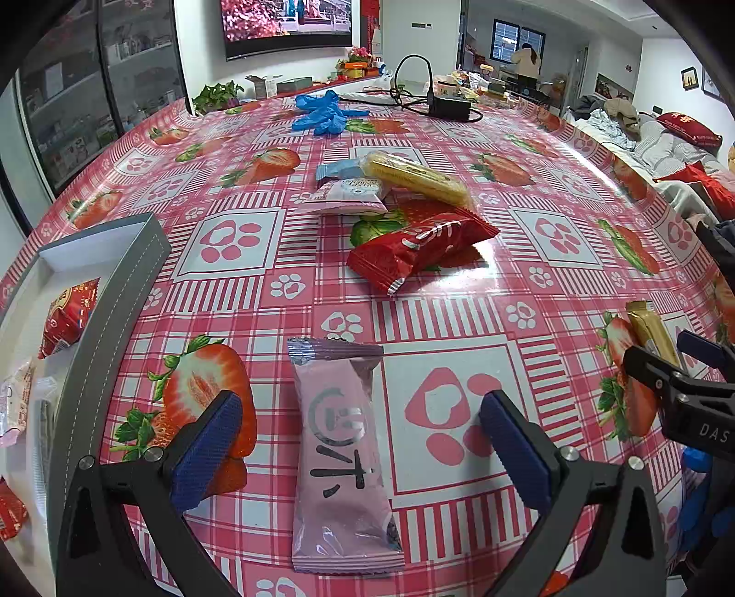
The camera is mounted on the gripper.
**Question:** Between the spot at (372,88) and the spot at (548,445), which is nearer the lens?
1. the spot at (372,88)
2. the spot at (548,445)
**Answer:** 2. the spot at (548,445)

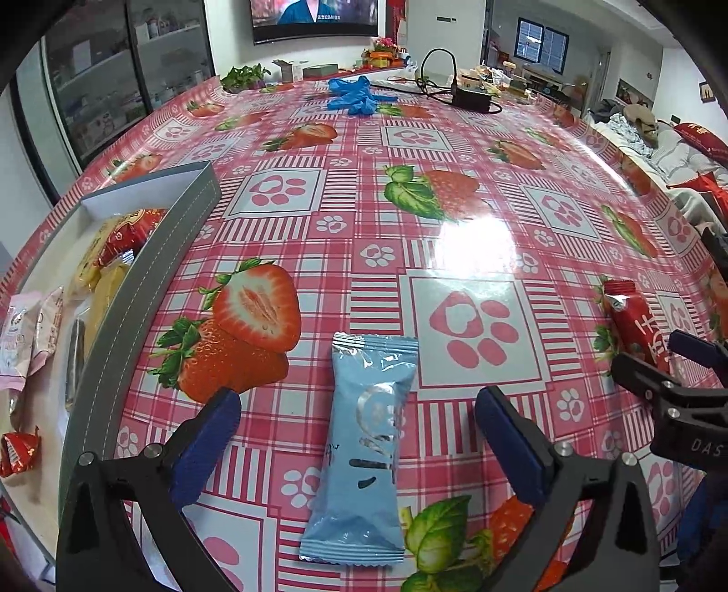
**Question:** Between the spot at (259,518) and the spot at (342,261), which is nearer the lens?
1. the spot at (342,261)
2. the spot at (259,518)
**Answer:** 2. the spot at (259,518)

